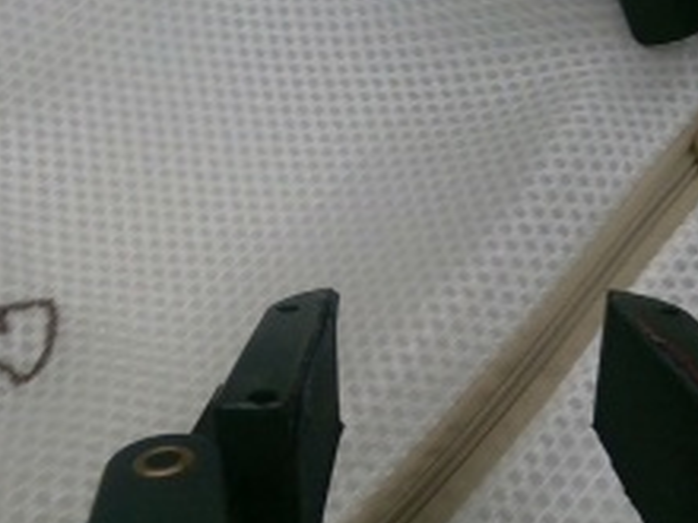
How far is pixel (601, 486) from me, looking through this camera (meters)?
about 0.134 meters
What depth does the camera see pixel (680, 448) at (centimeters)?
about 7.3 centimeters
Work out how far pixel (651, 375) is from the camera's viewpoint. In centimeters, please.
about 8.0 centimeters
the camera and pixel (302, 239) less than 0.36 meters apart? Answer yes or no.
yes
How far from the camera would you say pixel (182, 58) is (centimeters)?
about 19.3 centimeters
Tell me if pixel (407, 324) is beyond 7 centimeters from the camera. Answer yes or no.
yes
